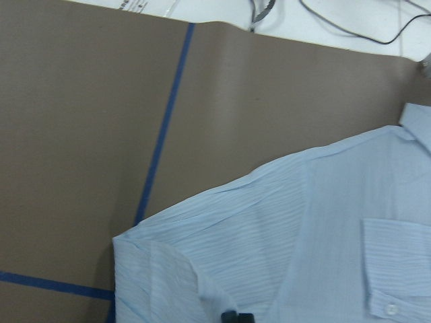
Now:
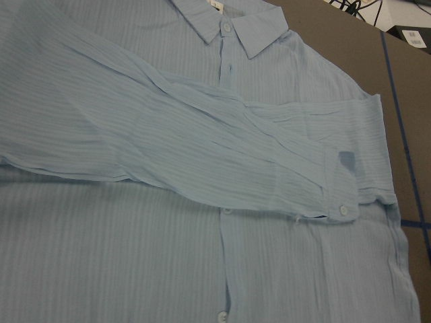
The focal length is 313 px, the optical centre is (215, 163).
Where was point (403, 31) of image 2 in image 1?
out of view
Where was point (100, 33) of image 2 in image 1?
[374, 197]
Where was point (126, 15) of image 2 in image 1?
[391, 173]
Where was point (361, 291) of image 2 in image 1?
out of view
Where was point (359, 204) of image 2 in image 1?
out of view
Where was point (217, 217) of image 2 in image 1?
out of view
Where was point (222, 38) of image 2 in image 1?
out of view
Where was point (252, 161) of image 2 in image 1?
out of view
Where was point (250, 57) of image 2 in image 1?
out of view
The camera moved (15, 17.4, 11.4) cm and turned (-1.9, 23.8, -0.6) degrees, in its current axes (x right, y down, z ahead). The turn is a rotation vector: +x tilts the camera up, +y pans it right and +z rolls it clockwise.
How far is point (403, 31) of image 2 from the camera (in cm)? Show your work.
Match in image 1: out of view, so can't triangulate
Estimated depth ~ 75.8 cm
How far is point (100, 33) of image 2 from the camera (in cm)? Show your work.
Match in image 1: (374, 197)
Lens distortion: small
With the camera's turn undone = (374, 197) rotated by (1.9, -23.8, 0.6) degrees = (232, 184)
Disparity in y = 184 - 33 = 151 px
Pixels from centre = 184 - 163 = 21 px
Depth = (focal length * move down - pixels from centre * move ahead) / disparity = (313 * 17.4 - 21 * 11.4) / 151 = (5446.2 - 239.4) / 151 = 5206.8 / 151 = 34.5 cm
